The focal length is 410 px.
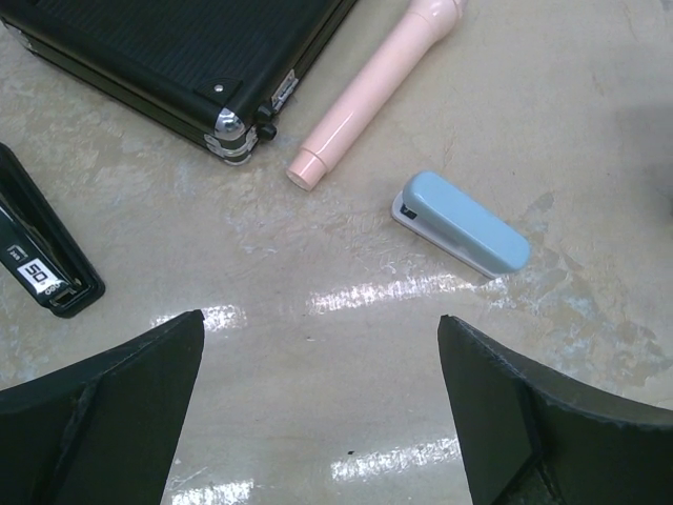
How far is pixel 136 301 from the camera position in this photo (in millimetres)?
298

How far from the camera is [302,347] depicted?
0.302 metres

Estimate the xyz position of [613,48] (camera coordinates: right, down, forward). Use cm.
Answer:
(26.5, -20.3, 39.8)

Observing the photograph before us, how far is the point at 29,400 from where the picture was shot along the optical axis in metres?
0.071

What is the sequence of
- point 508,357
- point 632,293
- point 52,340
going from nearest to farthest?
1. point 508,357
2. point 52,340
3. point 632,293

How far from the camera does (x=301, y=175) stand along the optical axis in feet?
1.006

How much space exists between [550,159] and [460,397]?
30.9 cm

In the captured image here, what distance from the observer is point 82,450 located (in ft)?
0.254

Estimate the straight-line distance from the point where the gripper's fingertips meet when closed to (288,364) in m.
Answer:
0.163

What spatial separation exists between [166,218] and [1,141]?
0.143m

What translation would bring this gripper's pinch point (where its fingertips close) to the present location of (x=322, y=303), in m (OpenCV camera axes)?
(-0.008, 0.012, 0.163)

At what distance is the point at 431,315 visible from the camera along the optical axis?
1.041 feet

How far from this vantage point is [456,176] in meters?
0.348

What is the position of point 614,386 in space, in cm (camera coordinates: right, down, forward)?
(21.3, 10.3, 31.8)

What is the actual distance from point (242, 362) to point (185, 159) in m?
0.166

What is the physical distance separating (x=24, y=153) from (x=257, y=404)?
0.264 meters

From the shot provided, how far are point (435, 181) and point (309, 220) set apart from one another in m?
0.102

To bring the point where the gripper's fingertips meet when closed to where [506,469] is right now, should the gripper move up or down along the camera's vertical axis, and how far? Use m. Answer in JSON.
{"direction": "down", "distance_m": 0.023}

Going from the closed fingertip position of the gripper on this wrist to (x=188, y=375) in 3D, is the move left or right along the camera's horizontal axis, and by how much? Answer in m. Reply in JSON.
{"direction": "left", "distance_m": 0.042}

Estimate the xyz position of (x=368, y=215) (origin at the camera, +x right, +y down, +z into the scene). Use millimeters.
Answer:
(20, -33, 332)

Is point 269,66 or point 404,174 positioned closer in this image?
point 269,66

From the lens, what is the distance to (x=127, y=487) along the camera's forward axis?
0.094 m

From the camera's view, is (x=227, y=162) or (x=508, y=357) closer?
(x=508, y=357)

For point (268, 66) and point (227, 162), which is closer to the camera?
point (268, 66)

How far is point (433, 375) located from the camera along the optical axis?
0.307 m

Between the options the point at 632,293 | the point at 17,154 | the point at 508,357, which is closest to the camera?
the point at 508,357

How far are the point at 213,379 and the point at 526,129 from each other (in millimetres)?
334
